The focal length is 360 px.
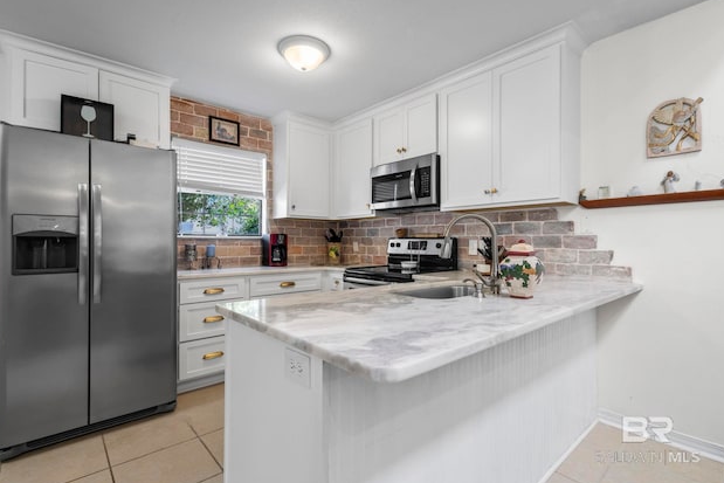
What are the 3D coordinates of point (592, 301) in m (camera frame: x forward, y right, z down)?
(1.50, 0.96, 0.25)

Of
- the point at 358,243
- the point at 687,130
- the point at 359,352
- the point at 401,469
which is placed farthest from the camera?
the point at 358,243

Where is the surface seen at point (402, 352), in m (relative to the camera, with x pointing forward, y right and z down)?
(0.81, 0.09, 0.25)

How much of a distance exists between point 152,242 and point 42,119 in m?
1.06

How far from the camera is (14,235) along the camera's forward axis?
191cm

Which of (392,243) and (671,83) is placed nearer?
(671,83)

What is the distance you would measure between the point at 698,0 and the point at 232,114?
11.5 ft

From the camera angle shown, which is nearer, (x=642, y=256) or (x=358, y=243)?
(x=642, y=256)

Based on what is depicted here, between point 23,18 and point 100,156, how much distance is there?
86 centimetres

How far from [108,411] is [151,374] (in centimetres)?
28

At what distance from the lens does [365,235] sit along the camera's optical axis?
404 centimetres

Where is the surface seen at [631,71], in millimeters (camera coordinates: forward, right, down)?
(2196, 1634, -1029)

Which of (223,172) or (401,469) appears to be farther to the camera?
(223,172)

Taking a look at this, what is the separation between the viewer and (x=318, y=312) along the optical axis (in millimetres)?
1229

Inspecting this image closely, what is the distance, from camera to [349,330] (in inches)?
39.3

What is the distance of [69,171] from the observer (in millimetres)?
2058

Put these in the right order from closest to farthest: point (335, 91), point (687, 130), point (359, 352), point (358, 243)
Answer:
point (359, 352) < point (687, 130) < point (335, 91) < point (358, 243)

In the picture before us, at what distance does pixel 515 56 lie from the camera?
2394 millimetres

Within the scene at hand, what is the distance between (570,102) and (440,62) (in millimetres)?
916

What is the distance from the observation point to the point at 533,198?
7.61ft

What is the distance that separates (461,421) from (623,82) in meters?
2.26

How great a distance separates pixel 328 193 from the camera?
13.0 feet

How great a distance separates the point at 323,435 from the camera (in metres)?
0.89
